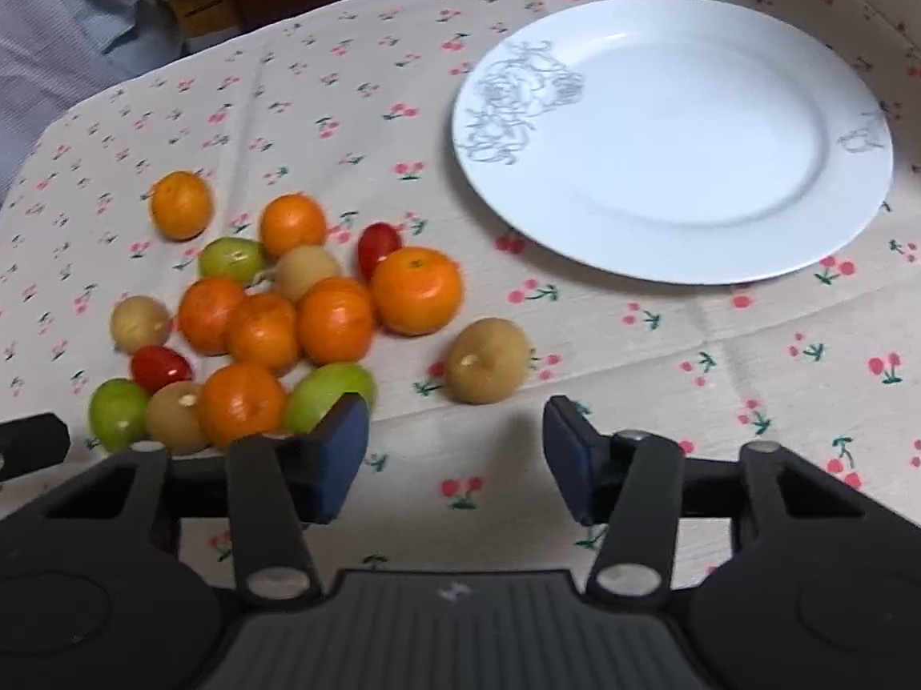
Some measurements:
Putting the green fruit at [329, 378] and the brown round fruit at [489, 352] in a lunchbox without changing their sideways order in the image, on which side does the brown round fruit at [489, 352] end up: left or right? Right
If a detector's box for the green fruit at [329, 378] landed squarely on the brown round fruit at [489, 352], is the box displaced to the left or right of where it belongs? Right
